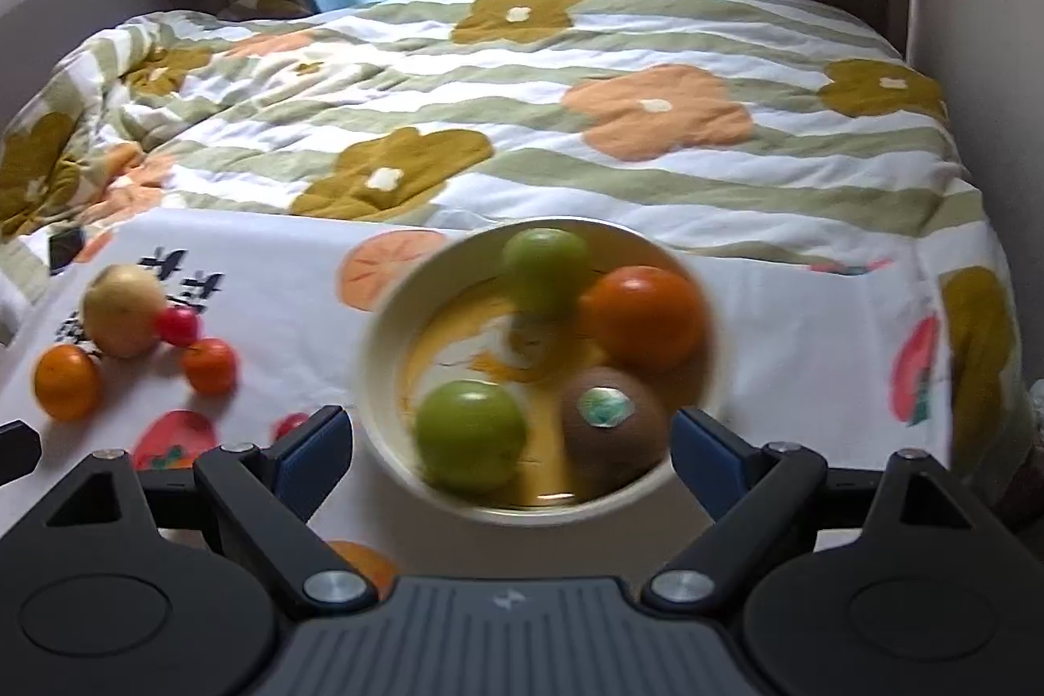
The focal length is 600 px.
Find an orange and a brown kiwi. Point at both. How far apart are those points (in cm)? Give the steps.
Orange: at (646, 315), depth ≈ 29.1 cm
Brown kiwi: at (610, 415), depth ≈ 25.9 cm
Offset across the image ≈ 4.9 cm
Depth offset = 29.1 − 25.9 = 3.2 cm
Distance = √(offset across the image² + depth offset²) = √(4.9² + 3.2²) = 5.9 cm
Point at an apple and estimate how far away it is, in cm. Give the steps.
Location: (469, 426)
Edge pixels: (470, 380), (470, 493)
Size in pixels = 493 − 380 = 113 px
Physical size ≈ 5.3 cm
Depth = focal length × physical size ÷ size in pixels = 600 × 5.3 ÷ 113 = 28.1 cm
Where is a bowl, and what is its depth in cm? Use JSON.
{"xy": [465, 264], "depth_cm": 37.6}
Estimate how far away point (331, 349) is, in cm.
37.2
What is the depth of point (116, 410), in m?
0.356
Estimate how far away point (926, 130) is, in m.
0.674
